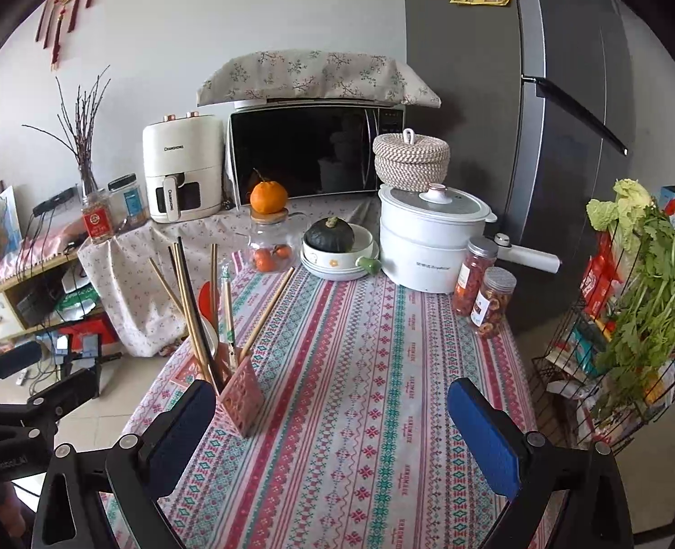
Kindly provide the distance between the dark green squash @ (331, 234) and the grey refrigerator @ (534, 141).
About 51.4 cm
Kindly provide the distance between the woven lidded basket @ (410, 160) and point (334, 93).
About 26.9 cm
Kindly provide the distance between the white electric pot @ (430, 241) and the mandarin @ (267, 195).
About 33.3 cm
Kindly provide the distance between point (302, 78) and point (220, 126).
About 27.0 cm
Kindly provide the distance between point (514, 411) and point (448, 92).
About 83.5 cm
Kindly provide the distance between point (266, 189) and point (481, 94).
About 60.9 cm
